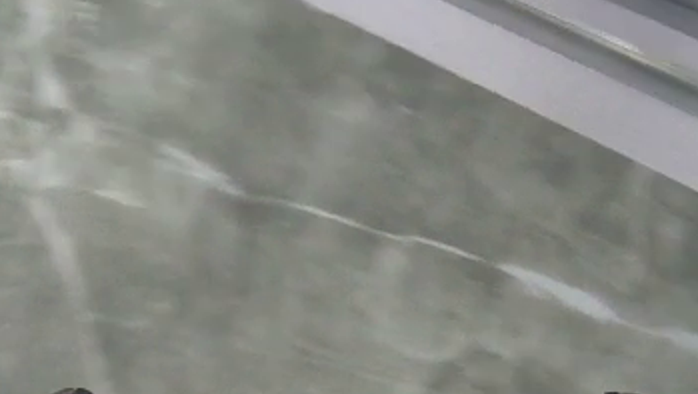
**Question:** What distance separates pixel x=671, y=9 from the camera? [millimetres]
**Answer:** About 238 mm

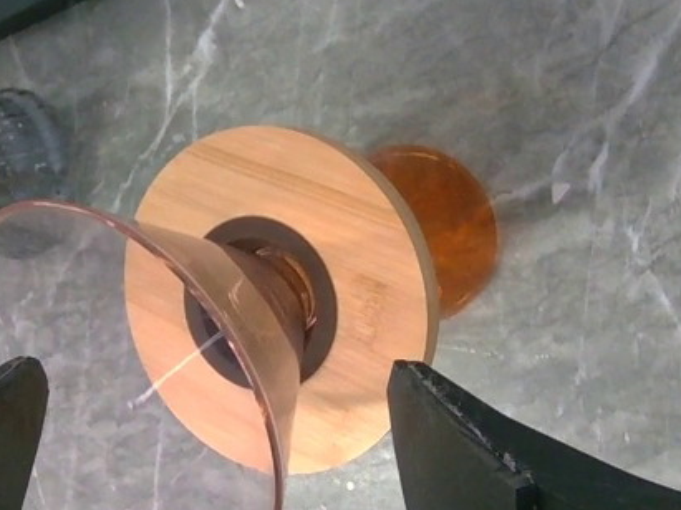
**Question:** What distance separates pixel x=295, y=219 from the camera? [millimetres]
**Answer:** About 234 mm

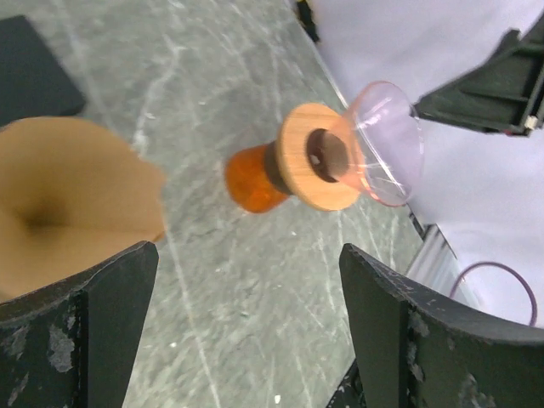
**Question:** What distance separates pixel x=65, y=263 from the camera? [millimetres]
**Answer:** About 212 mm

